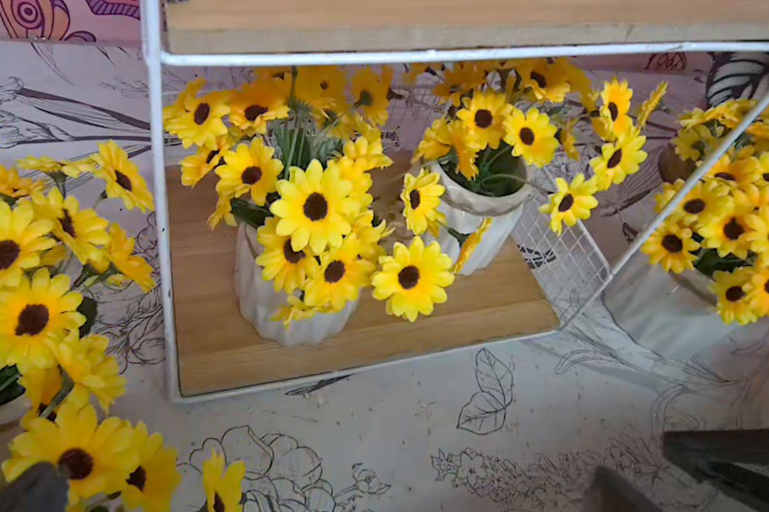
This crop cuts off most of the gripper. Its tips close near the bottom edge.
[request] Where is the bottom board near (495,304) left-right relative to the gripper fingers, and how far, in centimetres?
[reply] 13.3 cm right
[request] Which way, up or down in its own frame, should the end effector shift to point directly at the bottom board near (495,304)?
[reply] down
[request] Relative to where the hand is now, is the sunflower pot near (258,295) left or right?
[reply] left
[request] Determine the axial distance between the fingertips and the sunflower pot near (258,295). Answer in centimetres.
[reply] 20.9 cm
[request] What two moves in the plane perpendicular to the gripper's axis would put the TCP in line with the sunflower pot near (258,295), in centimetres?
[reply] 4.3 cm left, then 11.3 cm down
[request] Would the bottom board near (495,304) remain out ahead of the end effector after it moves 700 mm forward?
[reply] no
